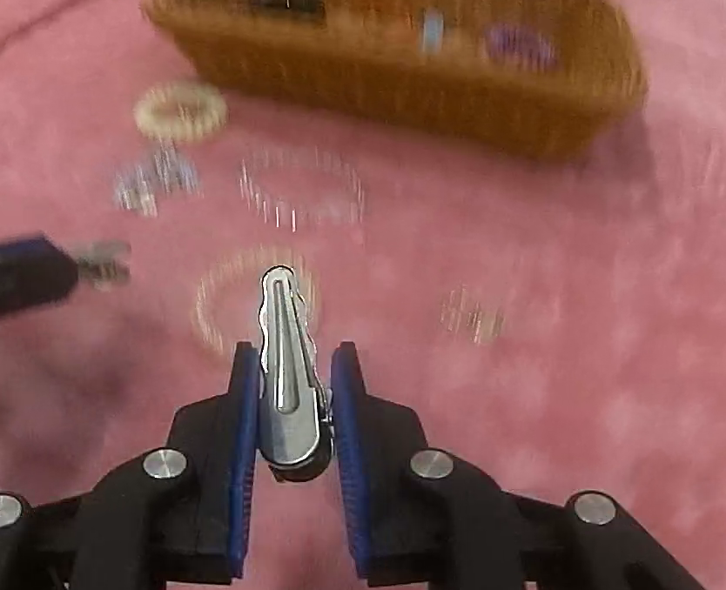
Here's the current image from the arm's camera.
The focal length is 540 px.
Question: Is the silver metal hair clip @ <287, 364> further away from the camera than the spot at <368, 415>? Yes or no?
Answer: yes

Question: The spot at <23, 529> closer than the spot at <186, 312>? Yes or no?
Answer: yes

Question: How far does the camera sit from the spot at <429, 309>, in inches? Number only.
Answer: 8.3

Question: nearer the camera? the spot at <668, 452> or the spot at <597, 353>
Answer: spot at <668, 452>

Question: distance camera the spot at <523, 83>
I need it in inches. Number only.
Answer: 8.7

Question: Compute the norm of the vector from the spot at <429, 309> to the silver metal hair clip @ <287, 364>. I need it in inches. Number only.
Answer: 4.0

